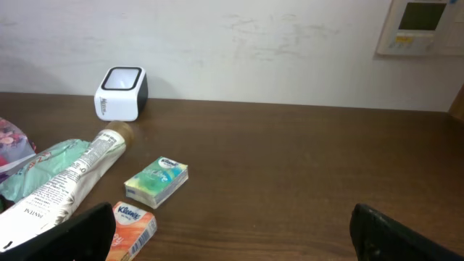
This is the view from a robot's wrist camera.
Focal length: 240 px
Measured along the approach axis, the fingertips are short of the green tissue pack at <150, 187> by 173mm.
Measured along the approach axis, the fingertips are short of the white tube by 129mm.
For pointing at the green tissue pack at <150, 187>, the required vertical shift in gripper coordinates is down.
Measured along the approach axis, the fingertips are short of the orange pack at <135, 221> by 124mm.
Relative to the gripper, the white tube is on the left.
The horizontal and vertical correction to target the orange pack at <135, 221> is 106mm to the left and 132mm down.
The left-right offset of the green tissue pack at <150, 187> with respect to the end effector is 104mm to the left.
